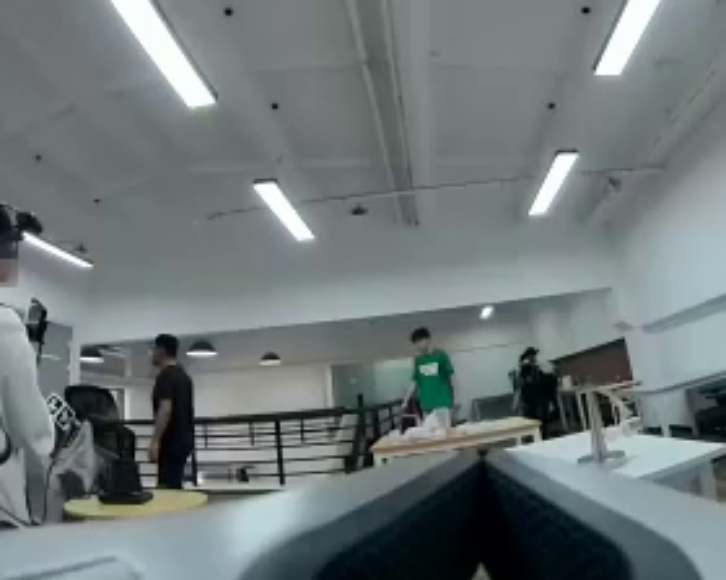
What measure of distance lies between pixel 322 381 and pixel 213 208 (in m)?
2.894

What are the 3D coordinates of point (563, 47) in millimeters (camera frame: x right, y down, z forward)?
(1450, -1907, 2388)

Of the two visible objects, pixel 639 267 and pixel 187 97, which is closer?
pixel 187 97

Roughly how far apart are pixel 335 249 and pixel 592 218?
3673 mm

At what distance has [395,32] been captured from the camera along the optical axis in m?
2.395

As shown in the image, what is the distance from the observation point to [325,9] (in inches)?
95.06

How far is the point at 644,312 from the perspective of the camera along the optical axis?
413.3 cm

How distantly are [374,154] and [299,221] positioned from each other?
108.6cm

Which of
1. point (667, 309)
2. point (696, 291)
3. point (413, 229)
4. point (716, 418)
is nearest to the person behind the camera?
point (716, 418)

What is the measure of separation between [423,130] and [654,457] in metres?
3.290

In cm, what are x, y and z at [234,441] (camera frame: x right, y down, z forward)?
(-190.7, 215.6, 563.8)

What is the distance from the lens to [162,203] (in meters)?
5.152

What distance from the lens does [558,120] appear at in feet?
10.290

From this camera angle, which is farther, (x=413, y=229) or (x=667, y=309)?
(x=413, y=229)

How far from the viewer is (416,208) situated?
16.361ft

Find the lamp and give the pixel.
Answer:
(602, 425)

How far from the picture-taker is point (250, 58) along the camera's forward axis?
2.909 meters

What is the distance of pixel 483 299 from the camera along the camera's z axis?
501.5cm
